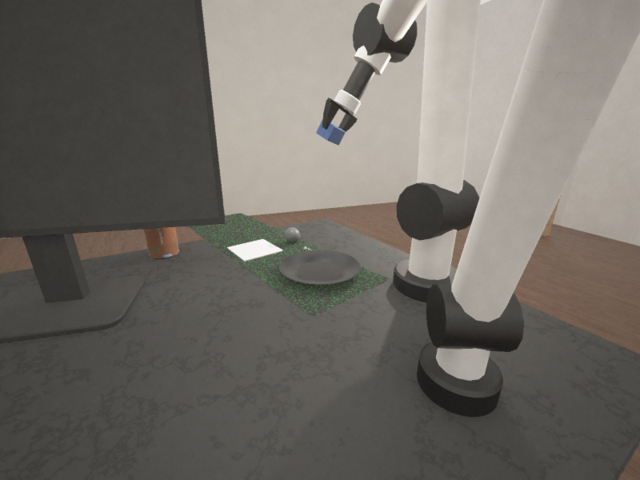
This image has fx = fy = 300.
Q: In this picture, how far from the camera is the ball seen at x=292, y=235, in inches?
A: approx. 30.7in
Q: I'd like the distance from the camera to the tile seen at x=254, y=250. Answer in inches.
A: approx. 29.6in
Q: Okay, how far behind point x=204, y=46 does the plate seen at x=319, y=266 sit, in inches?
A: approx. 8.9in
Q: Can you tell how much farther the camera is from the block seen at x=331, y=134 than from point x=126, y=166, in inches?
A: approx. 10.2in
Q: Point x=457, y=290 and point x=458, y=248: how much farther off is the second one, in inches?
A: approx. 90.7in
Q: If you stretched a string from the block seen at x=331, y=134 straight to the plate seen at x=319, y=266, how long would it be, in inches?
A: approx. 12.7in
